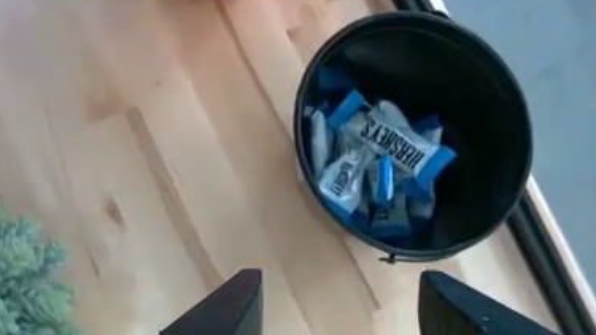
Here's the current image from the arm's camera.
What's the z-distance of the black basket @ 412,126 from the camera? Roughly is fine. 38 centimetres
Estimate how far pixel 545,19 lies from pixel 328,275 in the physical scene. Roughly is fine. 135 centimetres
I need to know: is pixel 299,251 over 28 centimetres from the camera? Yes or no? yes
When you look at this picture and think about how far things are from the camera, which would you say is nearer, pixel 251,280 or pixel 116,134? pixel 251,280
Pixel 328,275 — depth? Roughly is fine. 39 centimetres
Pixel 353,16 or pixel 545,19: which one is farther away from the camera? pixel 545,19
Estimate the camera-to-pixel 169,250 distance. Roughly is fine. 38 centimetres
